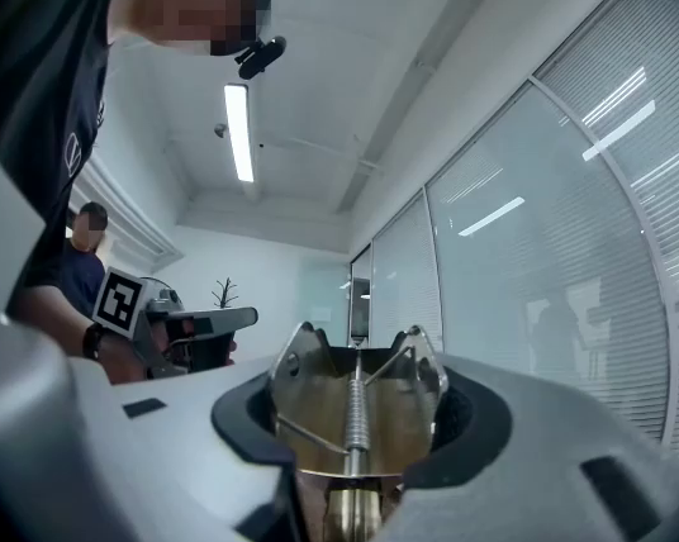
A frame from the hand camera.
> Tell me if the surface at (308, 114) is farther away than the surface at (513, 255). Return a boolean.
True
> How far is the surface at (494, 310) from where the picture was taken? [metres] Just the number.
0.7
> The surface at (285, 271) — depth? [metres] Just the number.
2.9
> Find the depth of the surface at (307, 214). [metres] Just the number.
3.3
> I'd like the distance from the camera to the surface at (432, 253). [metres] Just the number.
1.2
> Along the viewing direction, how far away is the surface at (303, 184)? [metres] Just the number.
2.9
